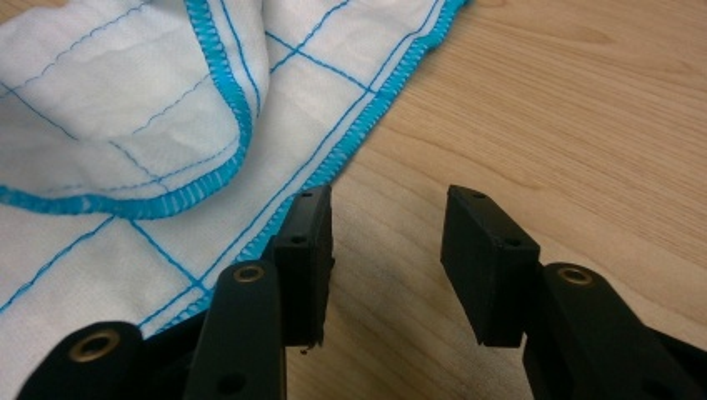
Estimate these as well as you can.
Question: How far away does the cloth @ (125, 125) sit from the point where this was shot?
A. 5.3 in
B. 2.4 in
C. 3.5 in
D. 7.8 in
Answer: A

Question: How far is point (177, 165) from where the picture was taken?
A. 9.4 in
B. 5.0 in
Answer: B

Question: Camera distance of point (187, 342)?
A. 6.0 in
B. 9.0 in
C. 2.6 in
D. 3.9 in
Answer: C

